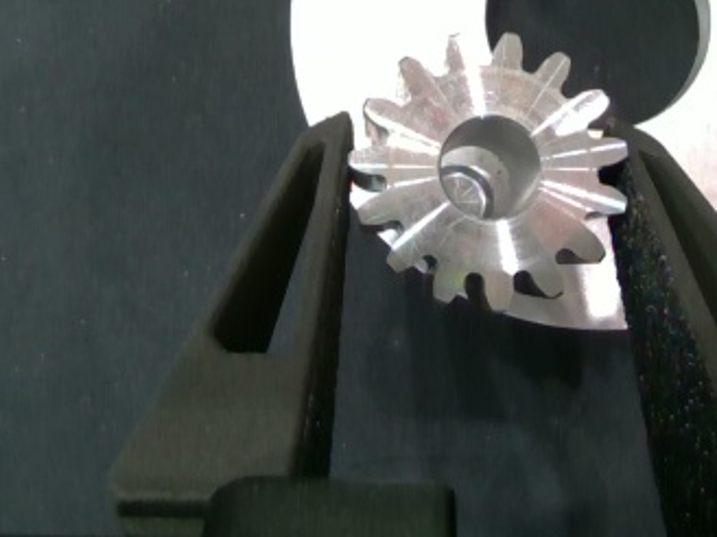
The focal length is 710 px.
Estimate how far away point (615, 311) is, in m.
0.15
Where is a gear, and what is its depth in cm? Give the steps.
Pixel: (482, 162)
Opposite edges: (368, 123), (597, 215)
Size in the image = √((597 − 368)² + (215 − 123)²) = 247 px
True size ≈ 3.7 cm
Distance = focal length × true size ÷ size in the image = 710 × 3.7 ÷ 247 = 10.6 cm
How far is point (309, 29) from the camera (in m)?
0.16
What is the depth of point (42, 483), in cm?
15.4
